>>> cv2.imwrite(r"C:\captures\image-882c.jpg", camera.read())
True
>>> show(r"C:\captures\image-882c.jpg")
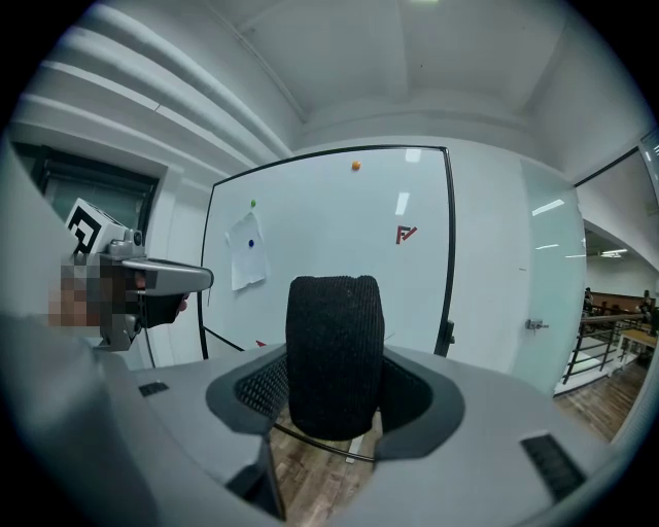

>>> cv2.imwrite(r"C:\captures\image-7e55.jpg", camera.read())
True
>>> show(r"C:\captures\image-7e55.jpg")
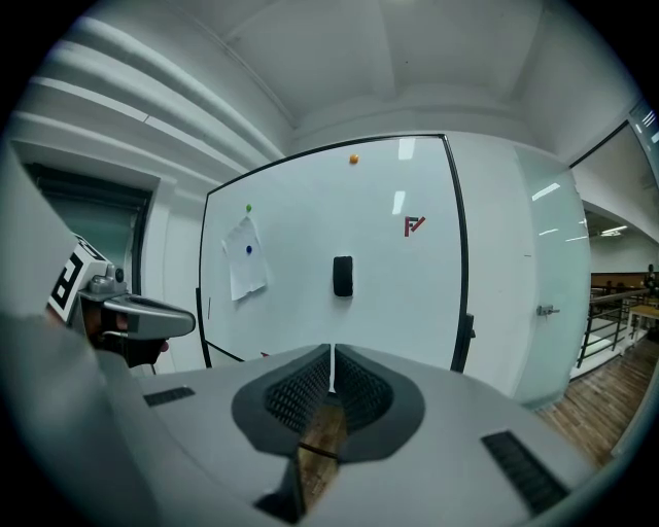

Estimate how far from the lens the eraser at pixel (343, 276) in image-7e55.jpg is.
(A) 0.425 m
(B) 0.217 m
(A)
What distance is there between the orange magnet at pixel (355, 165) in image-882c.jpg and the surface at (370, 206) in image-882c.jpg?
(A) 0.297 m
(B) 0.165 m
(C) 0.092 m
(B)
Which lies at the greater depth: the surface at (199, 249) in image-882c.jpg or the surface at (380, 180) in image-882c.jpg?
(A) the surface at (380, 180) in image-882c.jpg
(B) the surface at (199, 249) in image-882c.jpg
(B)
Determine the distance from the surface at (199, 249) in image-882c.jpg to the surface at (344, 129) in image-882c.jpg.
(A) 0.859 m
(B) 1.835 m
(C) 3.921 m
(B)
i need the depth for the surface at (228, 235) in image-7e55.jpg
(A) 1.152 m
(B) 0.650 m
(B)
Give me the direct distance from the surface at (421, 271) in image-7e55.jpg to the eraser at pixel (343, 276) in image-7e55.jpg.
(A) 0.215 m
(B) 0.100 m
(A)
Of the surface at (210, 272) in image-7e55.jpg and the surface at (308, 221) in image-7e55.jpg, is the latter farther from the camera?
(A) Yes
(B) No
(B)
